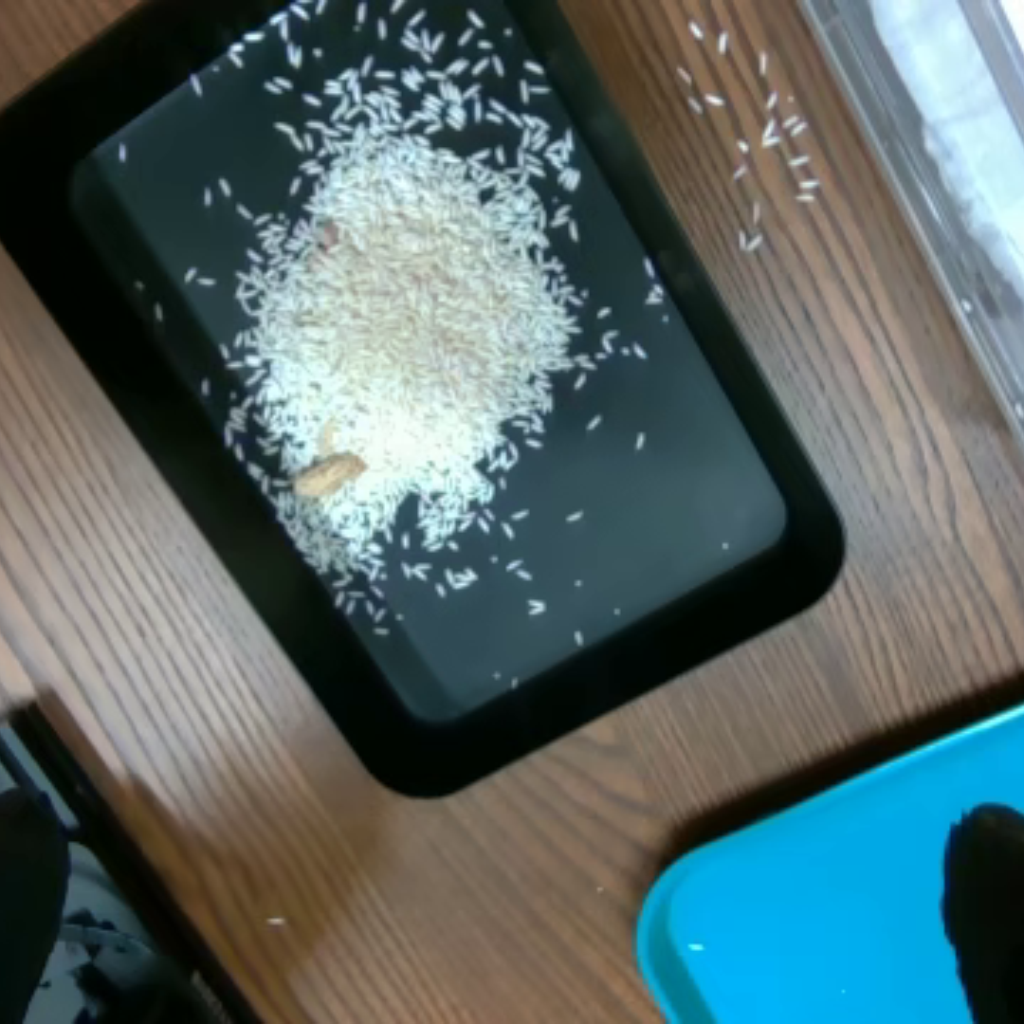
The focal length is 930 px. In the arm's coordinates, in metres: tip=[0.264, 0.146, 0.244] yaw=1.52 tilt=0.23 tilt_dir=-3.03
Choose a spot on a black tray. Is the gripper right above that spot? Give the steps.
Black tray: pixel (698, 556)
Going straight down, the gripper lands at: (536, 453)
Error right in the picture ≈ 0.061 m
Error up in the picture ≈ -0.038 m
Picture right, in the arm's axes = (cos(yaw), sin(yaw)) = (cos(1.52), sin(1.52)) = (0.051, 0.999)
Picture up, in the arm's axes = (-sin(yaw), cos(yaw)) = (-0.999, 0.051)
Move = error right · picture right + error up · picture up = 0.061 · (0.051, 0.999) + (-0.038) · (-0.999, 0.051) = (0.041, 0.059) m
Goal = tip + move = (0.264, 0.146) + (0.041, 0.059) = (0.305, 0.205) m
Distance to move = √(0.041² + 0.059²) = 0.072 m
Lined up (within 0.02 m)? 0.072 ≥ 0.02, so no
